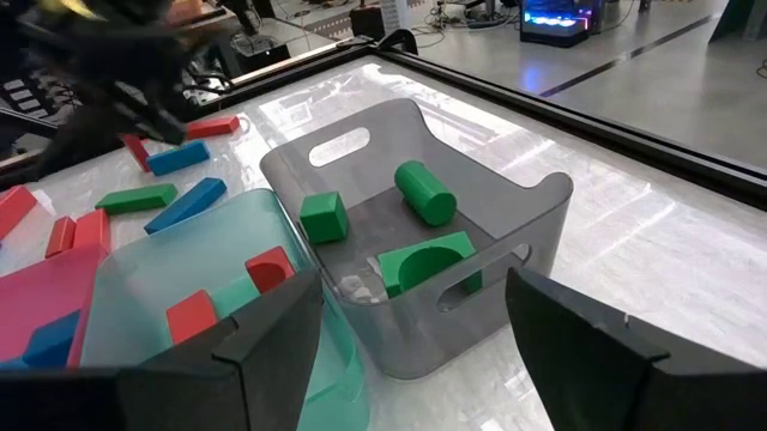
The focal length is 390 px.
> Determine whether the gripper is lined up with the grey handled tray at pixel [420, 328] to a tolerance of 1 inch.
No
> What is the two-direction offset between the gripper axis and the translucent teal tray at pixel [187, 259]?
0.156 metres to the left; 0.078 metres down
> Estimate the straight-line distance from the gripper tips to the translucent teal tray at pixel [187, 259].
0.240 metres
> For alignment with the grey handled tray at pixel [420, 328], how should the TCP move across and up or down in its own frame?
0.008 metres to the right; 0.064 metres down
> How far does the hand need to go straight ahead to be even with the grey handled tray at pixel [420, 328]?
0.063 metres
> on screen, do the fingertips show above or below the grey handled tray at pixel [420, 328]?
Above
